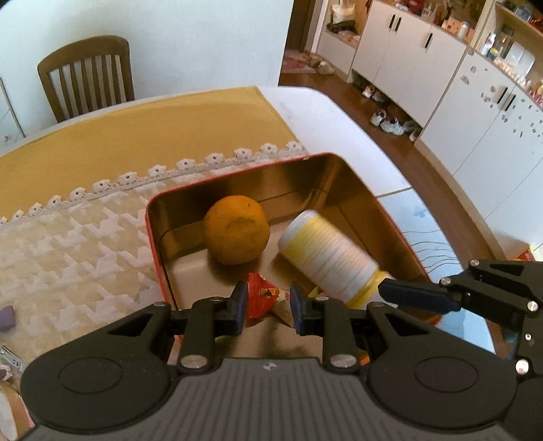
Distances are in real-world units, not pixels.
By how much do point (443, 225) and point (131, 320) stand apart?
5.527 feet

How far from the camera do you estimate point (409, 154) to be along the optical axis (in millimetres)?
1651

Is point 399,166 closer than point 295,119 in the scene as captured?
No

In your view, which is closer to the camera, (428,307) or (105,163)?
(428,307)

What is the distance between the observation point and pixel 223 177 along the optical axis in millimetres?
193

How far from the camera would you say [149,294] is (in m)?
0.195

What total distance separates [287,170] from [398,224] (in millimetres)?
159

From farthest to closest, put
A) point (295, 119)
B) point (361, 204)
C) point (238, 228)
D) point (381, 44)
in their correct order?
point (381, 44), point (295, 119), point (361, 204), point (238, 228)

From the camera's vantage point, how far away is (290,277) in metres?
0.224

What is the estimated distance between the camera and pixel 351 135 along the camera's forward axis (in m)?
0.363

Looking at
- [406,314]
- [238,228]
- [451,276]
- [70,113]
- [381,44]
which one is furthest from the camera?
[381,44]

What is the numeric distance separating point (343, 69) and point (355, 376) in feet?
8.961

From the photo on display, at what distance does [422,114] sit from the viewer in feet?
5.032

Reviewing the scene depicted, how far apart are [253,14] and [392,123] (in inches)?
55.68

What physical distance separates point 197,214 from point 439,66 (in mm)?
1951

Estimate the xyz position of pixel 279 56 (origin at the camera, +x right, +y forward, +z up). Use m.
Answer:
(0.048, 1.005, 0.801)

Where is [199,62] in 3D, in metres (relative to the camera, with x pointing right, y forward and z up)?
(-0.298, 0.884, 0.695)

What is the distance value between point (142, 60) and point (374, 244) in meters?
1.056

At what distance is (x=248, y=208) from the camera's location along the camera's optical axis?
0.602ft

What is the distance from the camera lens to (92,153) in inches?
10.53

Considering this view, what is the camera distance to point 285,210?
0.259 meters

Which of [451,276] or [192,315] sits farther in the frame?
[451,276]

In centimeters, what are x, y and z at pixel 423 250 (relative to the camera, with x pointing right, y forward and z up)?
(18.4, 26.4, -3.0)
